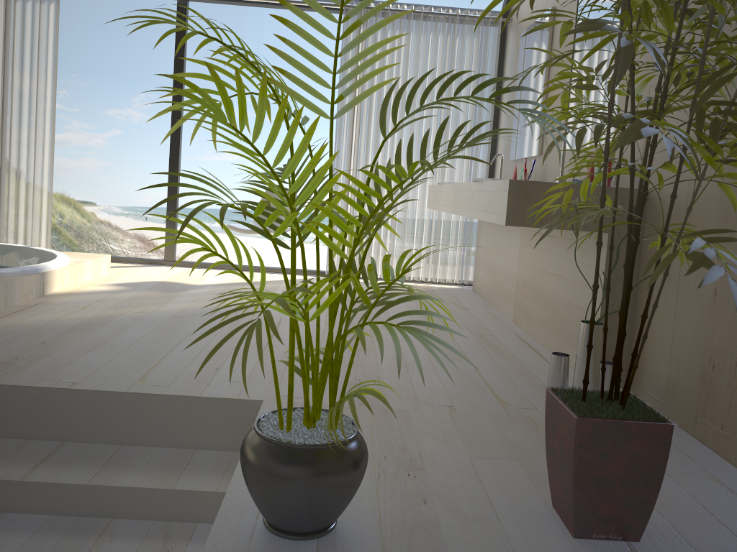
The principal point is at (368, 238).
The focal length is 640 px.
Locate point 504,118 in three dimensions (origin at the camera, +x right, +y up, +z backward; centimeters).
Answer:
(102, 89, -478)

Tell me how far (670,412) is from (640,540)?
916mm

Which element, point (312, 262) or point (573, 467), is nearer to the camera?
point (573, 467)

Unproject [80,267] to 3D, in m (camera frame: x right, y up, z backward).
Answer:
(-1.77, -0.18, -3.92)

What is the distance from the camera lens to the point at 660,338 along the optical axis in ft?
7.36

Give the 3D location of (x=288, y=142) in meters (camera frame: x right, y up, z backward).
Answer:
(-0.14, 0.17, -1.12)

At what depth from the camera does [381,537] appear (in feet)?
4.18

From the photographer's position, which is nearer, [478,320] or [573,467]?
[573,467]

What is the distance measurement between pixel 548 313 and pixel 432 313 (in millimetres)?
1982

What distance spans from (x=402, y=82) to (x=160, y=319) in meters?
2.69

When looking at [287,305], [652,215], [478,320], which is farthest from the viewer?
[478,320]

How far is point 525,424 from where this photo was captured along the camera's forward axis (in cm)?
199

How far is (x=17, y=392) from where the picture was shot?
2.00m

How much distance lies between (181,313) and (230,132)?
2.32 metres

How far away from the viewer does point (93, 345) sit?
2.53 meters

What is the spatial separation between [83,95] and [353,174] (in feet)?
35.7

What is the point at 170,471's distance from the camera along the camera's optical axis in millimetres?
1865

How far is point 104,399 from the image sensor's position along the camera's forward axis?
2009 mm

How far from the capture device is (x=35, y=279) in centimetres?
336

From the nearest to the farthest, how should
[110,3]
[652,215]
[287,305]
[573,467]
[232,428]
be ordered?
[287,305] → [573,467] → [232,428] → [652,215] → [110,3]

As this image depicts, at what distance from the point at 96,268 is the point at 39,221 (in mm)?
1031

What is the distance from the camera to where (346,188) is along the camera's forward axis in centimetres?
106

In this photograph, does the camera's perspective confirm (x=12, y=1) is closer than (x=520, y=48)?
No
